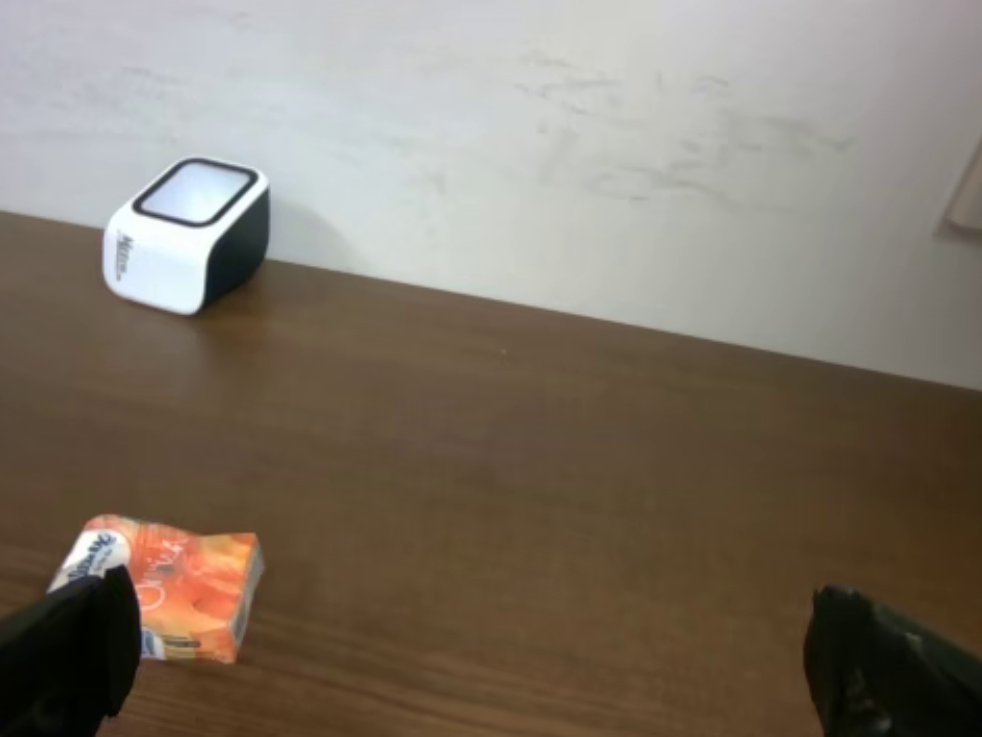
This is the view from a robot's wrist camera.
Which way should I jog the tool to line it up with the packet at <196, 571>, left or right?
Left.
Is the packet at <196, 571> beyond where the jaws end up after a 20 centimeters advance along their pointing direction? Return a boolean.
False
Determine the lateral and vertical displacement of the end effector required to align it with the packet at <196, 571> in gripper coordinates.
10.7 centimeters left, then 11.7 centimeters down.
